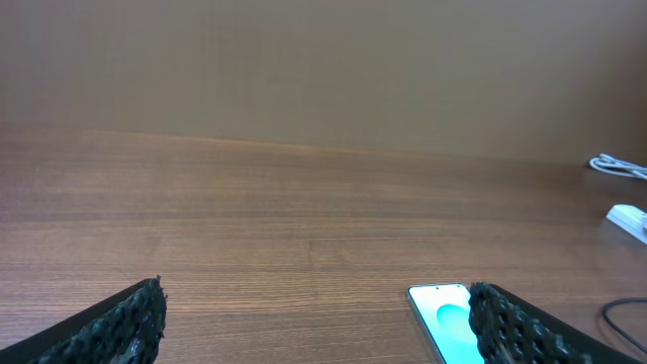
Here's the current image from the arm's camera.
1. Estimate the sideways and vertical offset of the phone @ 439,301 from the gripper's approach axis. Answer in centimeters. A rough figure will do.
11 to the right, then 17 down
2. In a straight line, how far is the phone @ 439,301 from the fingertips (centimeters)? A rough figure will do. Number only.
27
